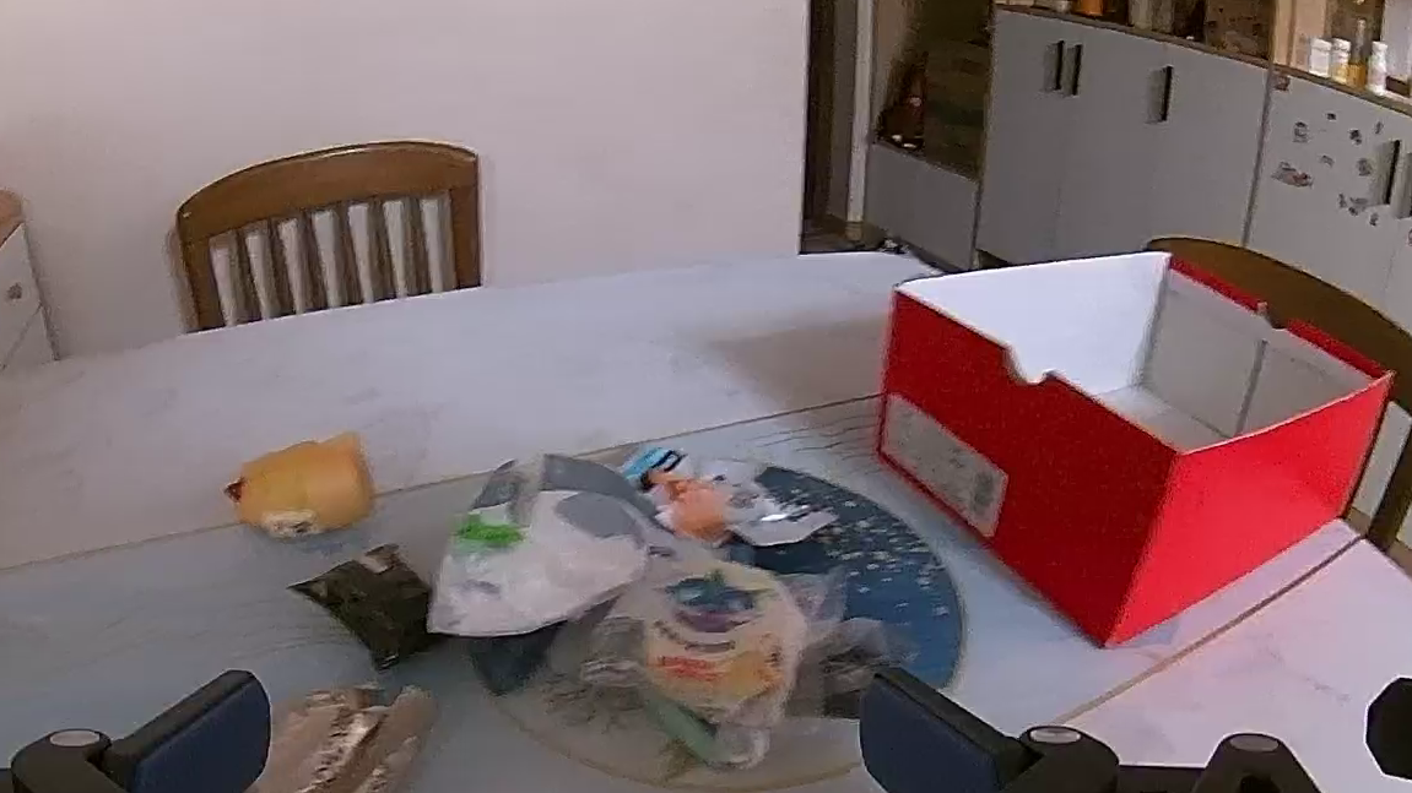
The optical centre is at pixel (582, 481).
**Using the camera axes x right, y down, z forward, what are the x, y, z coordinates of the dark packet in millimeters?**
(-83, 62, 397)

**in camera coordinates (x right, y down, z forward), what is the position of the yellow plush toy? use millimeters.**
(-135, 13, 452)

**Suppose the camera sits at the origin with axes x right, y down, z forward. Where, in millimeters, is the silver wrapper?**
(-80, 105, 292)

